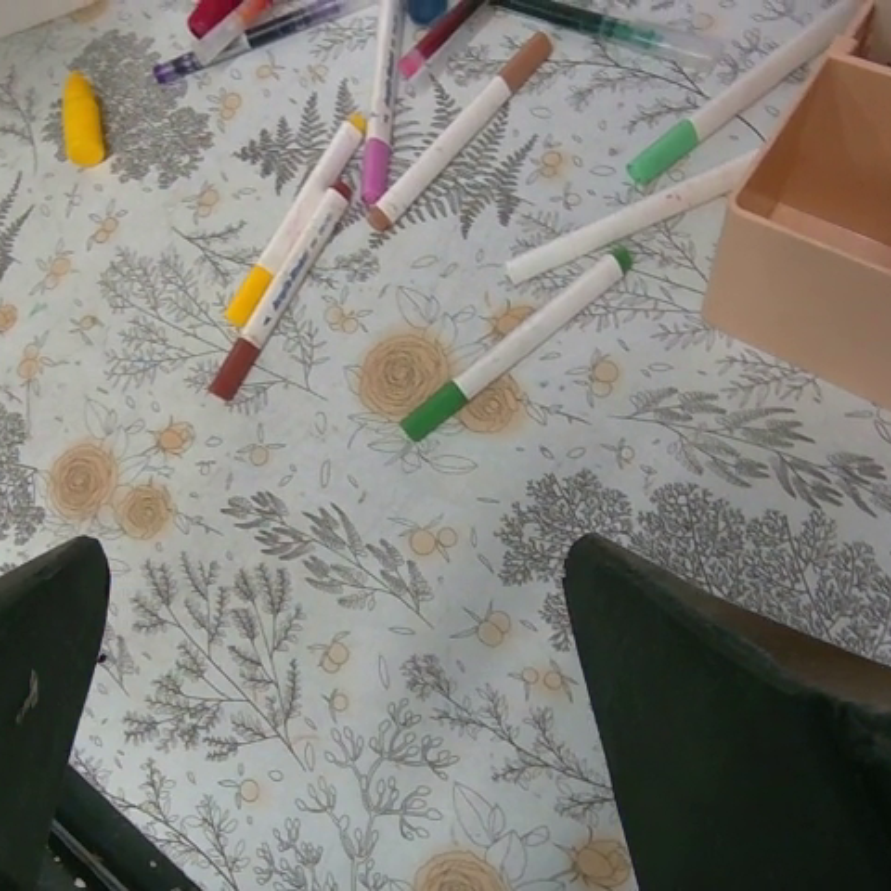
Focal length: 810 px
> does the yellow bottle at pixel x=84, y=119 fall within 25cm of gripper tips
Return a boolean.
false
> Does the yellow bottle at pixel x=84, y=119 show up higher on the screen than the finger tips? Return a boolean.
true
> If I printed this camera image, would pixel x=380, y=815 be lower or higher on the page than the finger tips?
lower
